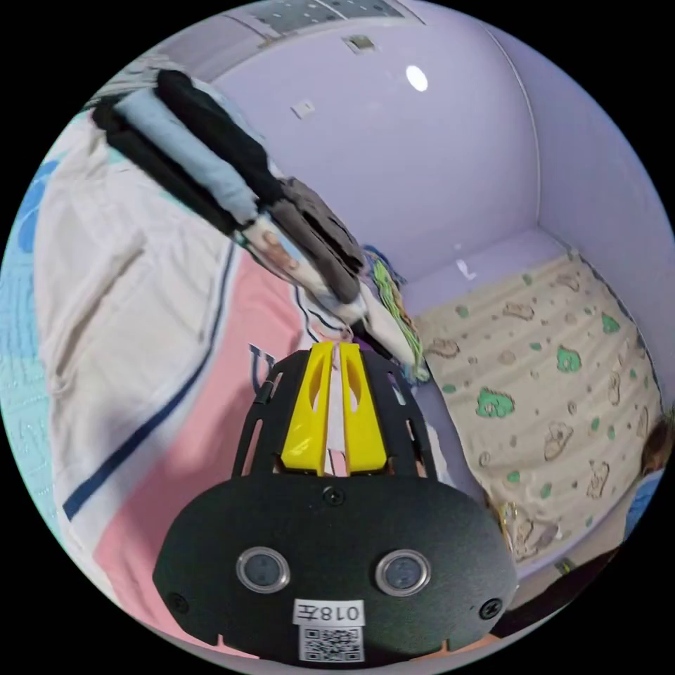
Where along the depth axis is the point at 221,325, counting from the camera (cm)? Somewhere near 18.8 cm.
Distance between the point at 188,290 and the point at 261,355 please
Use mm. 118 mm
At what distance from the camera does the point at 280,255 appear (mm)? Close to 341 mm.
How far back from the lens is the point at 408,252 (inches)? The depth is 64.4 in.
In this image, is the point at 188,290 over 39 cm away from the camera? No.
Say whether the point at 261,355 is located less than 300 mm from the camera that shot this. Yes.
